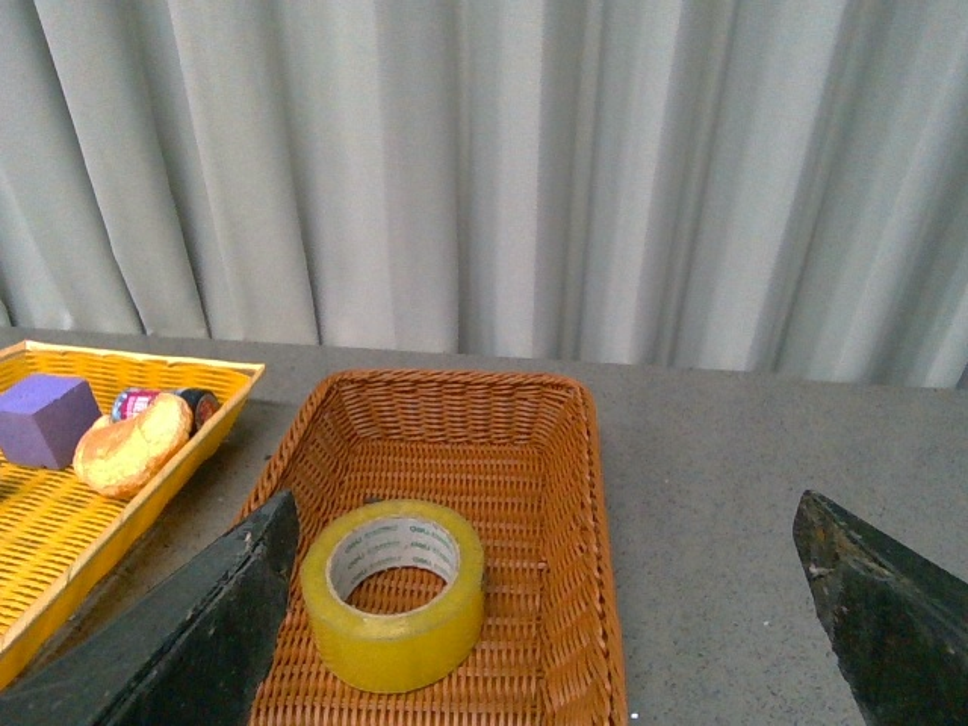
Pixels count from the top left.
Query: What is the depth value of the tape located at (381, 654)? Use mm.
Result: about 326 mm
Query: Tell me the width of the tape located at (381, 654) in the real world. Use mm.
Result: about 103 mm
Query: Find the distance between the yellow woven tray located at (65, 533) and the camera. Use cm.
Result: about 46.5 cm
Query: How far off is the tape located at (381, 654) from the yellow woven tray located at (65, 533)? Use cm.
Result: about 30.5 cm
